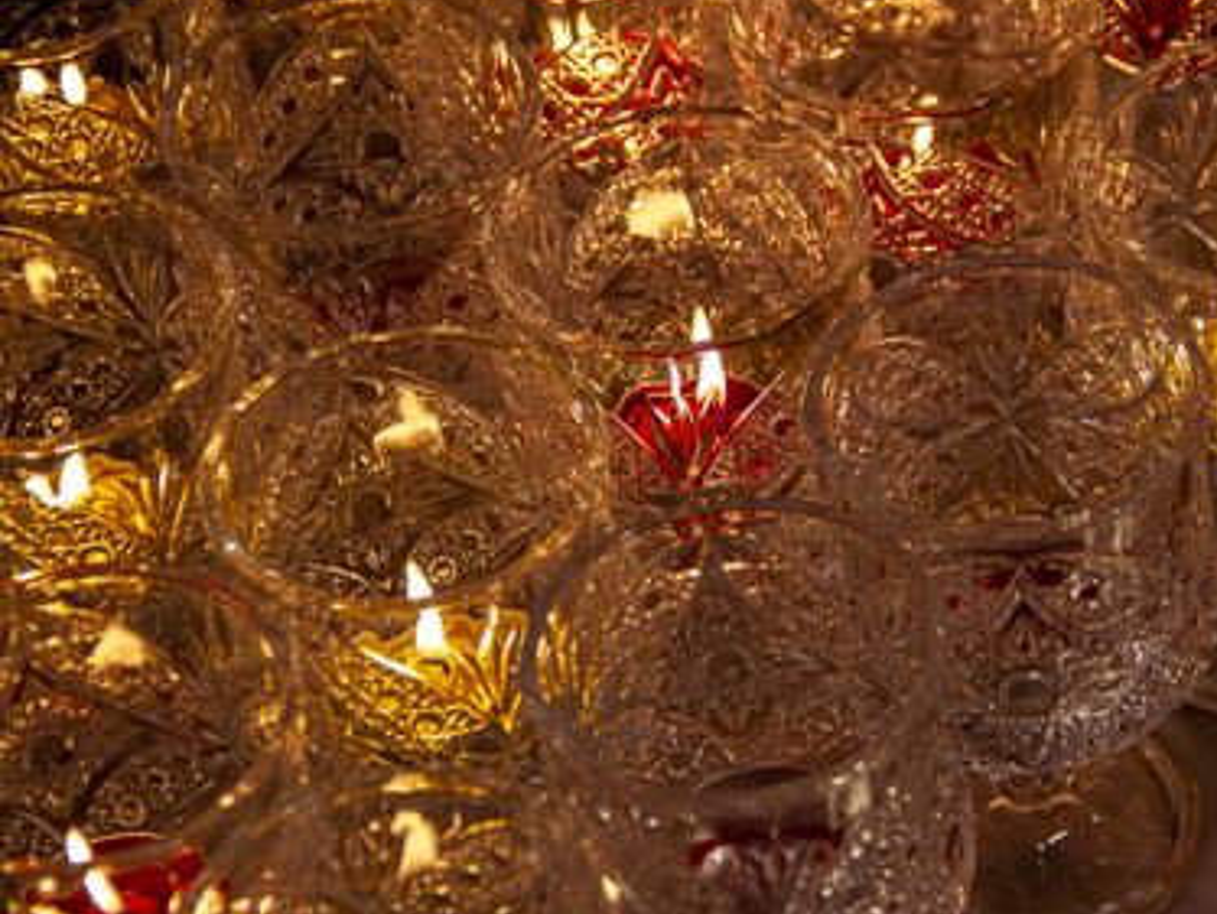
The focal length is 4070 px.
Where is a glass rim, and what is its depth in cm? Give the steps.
Pixel: (759, 795)
Edges: (522, 687), (938, 635)
Size in pixels = sqrt((938 - 522)^2 + (687 - 635)^2) = 419 px
True size: about 7.5 cm
Depth = focal length * true size / size in pixels = 4070 * 7.5 / 419 = 72.9 cm
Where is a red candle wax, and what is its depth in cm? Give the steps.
Pixel: (704, 434)
Edges: (619, 424), (792, 440)
Size in pixels = sqrt((792 - 619)^2 + (440 - 424)^2) = 174 px
True size: about 3.5 cm
Depth = focal length * true size / size in pixels = 4070 * 3.5 / 174 = 81.9 cm
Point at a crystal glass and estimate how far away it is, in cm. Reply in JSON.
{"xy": [1046, 564], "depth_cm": 75.8}
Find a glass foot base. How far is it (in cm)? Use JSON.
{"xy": [1081, 857], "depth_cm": 85.4}
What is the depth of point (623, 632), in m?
0.77
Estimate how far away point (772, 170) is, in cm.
85.5
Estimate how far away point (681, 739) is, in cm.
79.9
